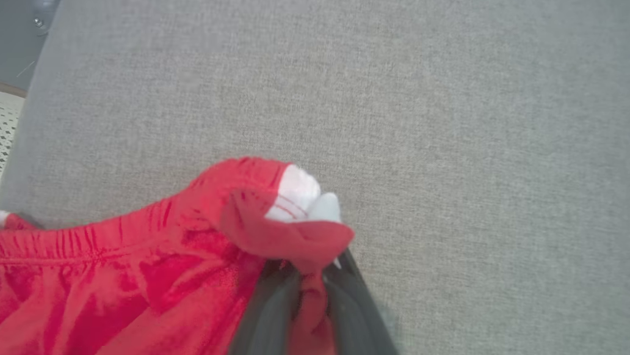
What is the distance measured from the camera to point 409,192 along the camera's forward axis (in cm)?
16.8

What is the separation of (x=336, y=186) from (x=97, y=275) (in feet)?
0.445

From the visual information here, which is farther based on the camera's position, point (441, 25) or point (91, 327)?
point (441, 25)

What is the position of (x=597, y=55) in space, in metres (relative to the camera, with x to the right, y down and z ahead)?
(0.191, -0.083, 0.198)

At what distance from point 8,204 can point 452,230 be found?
0.257 m

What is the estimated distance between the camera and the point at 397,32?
195 mm

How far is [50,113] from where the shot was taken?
18.2 centimetres

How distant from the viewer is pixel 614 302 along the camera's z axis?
0.157 m

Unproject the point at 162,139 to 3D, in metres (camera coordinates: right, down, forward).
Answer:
(-0.088, -0.022, 0.176)

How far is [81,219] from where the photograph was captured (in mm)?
166

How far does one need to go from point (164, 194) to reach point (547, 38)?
0.262 metres

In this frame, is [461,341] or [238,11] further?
[238,11]

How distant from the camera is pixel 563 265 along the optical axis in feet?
0.527

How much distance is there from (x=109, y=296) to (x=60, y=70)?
0.146m

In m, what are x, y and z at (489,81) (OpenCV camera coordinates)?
(0.108, -0.059, 0.188)

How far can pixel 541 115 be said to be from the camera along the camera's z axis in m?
0.183

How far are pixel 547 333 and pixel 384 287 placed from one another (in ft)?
0.298

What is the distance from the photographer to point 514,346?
0.151 meters

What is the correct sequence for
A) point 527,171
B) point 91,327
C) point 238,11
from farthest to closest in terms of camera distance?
point 238,11, point 527,171, point 91,327

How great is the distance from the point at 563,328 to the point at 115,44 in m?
0.310

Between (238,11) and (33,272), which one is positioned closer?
(33,272)

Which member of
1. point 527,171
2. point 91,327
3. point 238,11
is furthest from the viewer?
point 238,11

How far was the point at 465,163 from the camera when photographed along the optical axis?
0.567ft
